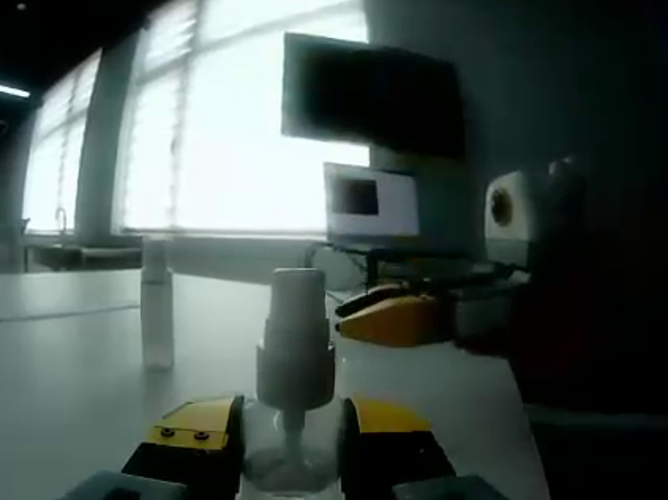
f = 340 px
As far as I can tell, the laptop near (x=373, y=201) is 39 inches from the camera.
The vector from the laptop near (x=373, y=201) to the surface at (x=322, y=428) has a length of 37 inches.
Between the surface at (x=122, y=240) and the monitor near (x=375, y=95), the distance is 68 inches.
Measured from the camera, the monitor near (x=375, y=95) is 37 inches away.
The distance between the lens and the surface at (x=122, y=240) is 71 inches.
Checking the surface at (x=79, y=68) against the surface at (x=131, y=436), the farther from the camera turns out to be the surface at (x=79, y=68).
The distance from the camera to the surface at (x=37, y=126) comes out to 97 inches.
